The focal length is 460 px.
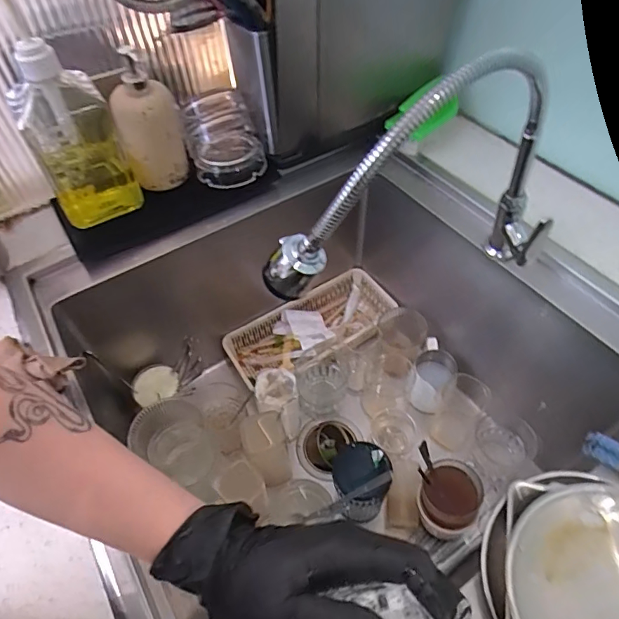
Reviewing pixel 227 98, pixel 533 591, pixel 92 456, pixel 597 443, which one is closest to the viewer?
pixel 92 456

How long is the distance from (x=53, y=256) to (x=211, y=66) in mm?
364

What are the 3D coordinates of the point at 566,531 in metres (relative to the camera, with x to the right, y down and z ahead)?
(0.204, 0.177, 0.363)

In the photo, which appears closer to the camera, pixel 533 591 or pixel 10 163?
pixel 533 591

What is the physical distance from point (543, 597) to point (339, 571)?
0.678 feet

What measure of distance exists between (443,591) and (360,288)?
68.0 cm

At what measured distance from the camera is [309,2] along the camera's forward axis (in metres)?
0.516

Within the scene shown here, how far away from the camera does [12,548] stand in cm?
38.3

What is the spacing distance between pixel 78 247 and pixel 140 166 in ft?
0.458

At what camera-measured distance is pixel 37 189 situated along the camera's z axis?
630 mm

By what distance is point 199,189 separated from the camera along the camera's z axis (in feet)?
2.179

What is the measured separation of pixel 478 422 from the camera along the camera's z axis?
0.670 metres

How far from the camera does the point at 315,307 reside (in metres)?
0.870

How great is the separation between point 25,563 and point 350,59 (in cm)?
66.6

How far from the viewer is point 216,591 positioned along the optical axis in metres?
0.251

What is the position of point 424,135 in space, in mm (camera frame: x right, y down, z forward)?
(175, -264, 692)

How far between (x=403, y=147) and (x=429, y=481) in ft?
1.540

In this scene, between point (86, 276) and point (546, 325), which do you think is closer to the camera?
point (86, 276)

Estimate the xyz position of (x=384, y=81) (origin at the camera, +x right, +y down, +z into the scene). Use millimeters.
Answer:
(113, -342, 683)

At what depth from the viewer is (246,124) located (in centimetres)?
64.6

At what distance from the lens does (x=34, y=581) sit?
1.205 feet

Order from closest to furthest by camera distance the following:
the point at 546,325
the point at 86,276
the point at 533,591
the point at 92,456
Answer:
the point at 92,456 → the point at 533,591 → the point at 86,276 → the point at 546,325

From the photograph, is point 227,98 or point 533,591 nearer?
point 533,591
